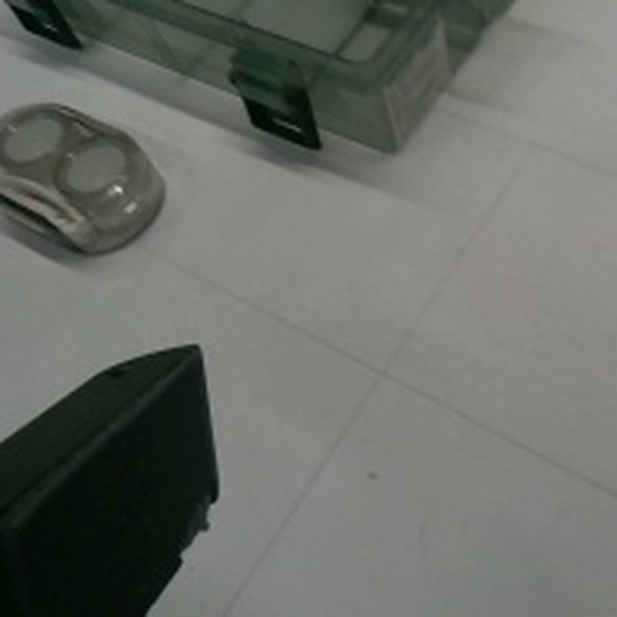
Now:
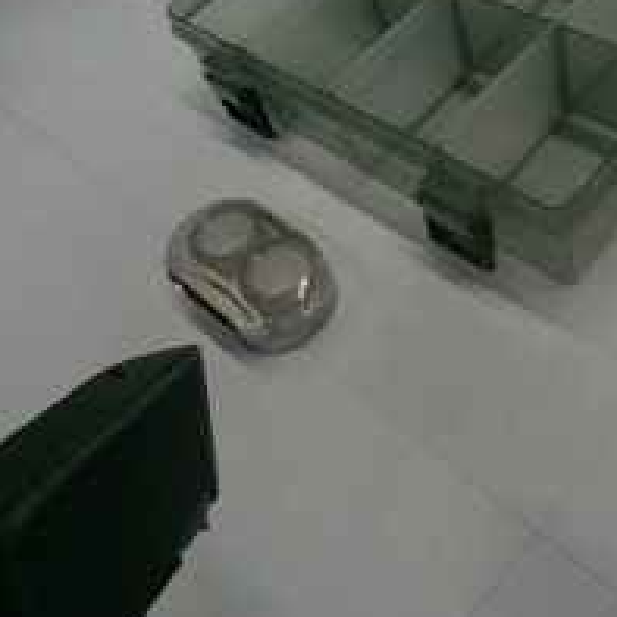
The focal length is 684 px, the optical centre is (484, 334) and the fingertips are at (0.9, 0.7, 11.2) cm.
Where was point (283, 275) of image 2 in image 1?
[101, 171]
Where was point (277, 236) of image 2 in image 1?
[90, 136]
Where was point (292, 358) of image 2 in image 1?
[123, 256]
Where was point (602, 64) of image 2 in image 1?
out of view
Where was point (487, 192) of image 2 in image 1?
[297, 60]
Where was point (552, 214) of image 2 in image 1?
[358, 69]
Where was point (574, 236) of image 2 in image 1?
[386, 95]
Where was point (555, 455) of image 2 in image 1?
[393, 305]
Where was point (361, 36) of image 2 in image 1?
out of view
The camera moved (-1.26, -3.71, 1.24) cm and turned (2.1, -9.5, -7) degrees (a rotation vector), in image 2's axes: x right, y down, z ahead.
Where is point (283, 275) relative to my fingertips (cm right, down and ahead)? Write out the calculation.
In image 1: (101, 171)
Lens distortion: small
Without the rotation = (101, 171) rotated by (-2.1, 9.5, 7) degrees = (260, 173)
Parallax in y = 173 − 275 = -102 px
Pixels from centre = 173 − 334 = -161 px
Depth = (focal length × move down − pixels from centre × move ahead) ÷ parallax = (684 × (-3.71) − (-161) × 1.24) ÷ (-102) = (-2537.64 − (-199.64)) ÷ (-102) = -2338 ÷ (-102) = 22.9 cm
Right of the camera = (x − centre x) × depth ÷ focal length = (283 − 484) × 22.9 ÷ 684 = -6.7 cm
Down from the camera = (y − centre y) × depth ÷ focal length = (275 − 334) × 22.9 ÷ 684 = -2.0 cm
From the fingertips = (right, down, depth) − fingertips = (-6.7, -2.0, 22.9) − (0.9, 0.7, 11.2) = (-7.6, -2.7, 11.7) cm
Is that point where the fingertips would close? no
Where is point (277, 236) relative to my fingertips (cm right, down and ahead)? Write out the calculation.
In image 1: (90, 136)
Lens distortion: small
Without the rotation = (90, 136) rotated by (-2.1, 9.5, 7) degrees = (255, 140)
Parallax in y = 140 − 236 = -96 px
Pixels from centre = 140 − 334 = -194 px
Depth = (focal length × move down − pixels from centre × move ahead) ÷ parallax = (684 × (-3.71) − (-194) × 1.24) ÷ (-96) = (-2537.64 − (-240.56)) ÷ (-96) = -2297.08 ÷ (-96) = 23.9 cm
Right of the camera = (x − centre x) × depth ÷ focal length = (277 − 484) × 23.9 ÷ 684 = -7.2 cm
Down from the camera = (y − centre y) × depth ÷ focal length = (236 − 334) × 23.9 ÷ 684 = -3.4 cm
From the fingertips = (right, down, depth) − fingertips = (-7.2, -3.4, 23.9) − (0.9, 0.7, 11.2) = (-8.1, -4.1, 12.7) cm
Is that point where the fingertips would close? no
